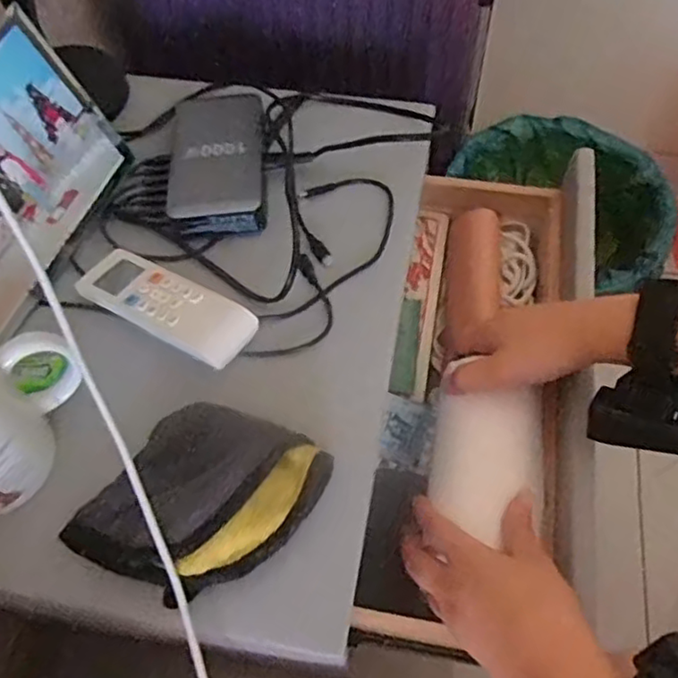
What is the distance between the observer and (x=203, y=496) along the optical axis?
37.3 cm

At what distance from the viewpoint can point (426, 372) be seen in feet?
1.811

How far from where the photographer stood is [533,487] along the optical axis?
0.422m

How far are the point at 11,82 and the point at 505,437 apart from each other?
0.403 m

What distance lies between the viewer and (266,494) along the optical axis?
0.379m

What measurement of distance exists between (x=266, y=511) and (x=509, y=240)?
361mm

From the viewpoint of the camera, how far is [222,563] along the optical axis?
0.362 metres

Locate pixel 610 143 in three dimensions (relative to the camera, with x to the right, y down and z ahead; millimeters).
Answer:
(323, -232, 776)

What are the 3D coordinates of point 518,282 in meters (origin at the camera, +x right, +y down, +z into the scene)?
(0.163, -0.052, 0.595)

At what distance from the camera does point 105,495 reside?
379mm

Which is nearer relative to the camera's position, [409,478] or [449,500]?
[449,500]

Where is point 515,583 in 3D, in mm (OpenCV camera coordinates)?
(95, 132, 351)

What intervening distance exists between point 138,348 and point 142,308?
32mm

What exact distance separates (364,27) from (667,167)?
679 millimetres

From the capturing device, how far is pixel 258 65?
0.668 meters

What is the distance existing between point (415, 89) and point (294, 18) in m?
0.137

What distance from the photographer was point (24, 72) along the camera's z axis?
431 millimetres

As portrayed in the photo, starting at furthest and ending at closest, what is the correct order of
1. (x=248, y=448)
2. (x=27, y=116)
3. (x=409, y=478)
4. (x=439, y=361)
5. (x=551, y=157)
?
1. (x=551, y=157)
2. (x=439, y=361)
3. (x=409, y=478)
4. (x=27, y=116)
5. (x=248, y=448)

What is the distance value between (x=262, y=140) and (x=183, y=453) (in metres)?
0.260

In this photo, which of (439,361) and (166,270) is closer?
(166,270)

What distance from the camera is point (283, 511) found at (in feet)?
1.228

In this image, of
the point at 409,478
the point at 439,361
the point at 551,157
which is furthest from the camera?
the point at 551,157

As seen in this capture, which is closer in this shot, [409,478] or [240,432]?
[240,432]
